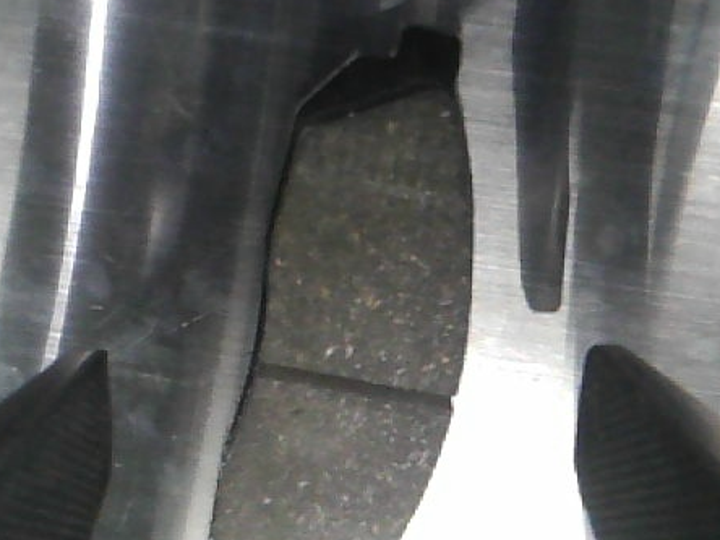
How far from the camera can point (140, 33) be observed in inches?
5.27

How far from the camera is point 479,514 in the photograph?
0.167 metres

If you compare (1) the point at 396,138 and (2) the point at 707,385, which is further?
(2) the point at 707,385

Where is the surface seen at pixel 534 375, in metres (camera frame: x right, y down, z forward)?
(0.033, 0.020, 0.157)

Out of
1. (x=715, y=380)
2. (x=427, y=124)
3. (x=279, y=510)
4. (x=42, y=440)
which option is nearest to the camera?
(x=42, y=440)

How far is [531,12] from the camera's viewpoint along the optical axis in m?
0.135

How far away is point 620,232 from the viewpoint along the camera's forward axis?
0.150 metres

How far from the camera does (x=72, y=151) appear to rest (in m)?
0.140

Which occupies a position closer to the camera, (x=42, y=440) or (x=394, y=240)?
(x=42, y=440)

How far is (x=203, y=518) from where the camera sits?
16.6cm

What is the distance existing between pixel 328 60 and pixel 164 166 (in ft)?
0.113

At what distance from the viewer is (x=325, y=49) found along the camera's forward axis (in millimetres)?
135

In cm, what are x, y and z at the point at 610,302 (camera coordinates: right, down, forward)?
(4.7, 0.6, 15.4)

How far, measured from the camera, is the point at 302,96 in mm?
137

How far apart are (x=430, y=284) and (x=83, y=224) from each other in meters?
0.064

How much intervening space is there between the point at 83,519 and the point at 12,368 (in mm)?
54

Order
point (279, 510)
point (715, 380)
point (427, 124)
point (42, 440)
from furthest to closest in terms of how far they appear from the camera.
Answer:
1. point (715, 380)
2. point (279, 510)
3. point (427, 124)
4. point (42, 440)

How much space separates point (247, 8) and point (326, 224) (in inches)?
1.61

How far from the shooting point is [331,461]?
13.6 centimetres

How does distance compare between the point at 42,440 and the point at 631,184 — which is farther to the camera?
the point at 631,184

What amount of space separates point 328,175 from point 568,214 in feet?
0.167

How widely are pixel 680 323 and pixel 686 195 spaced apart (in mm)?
25

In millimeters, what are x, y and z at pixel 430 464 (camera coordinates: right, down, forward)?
(12, 32, 137)
